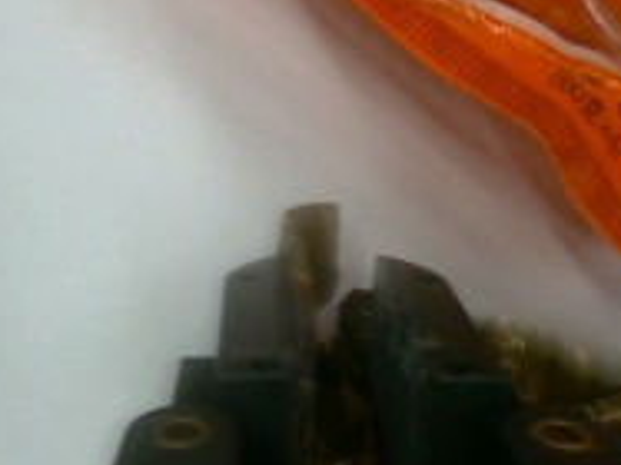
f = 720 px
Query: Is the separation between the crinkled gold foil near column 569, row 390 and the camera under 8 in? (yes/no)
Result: Yes
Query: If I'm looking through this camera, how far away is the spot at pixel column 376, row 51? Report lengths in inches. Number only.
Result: 5.2
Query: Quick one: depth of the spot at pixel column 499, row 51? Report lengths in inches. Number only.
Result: 4.4
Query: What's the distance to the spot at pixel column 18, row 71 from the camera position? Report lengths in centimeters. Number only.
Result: 12.7
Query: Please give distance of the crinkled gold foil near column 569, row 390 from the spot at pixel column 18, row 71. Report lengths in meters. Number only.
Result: 0.106
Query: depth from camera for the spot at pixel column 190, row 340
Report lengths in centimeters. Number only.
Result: 11.3
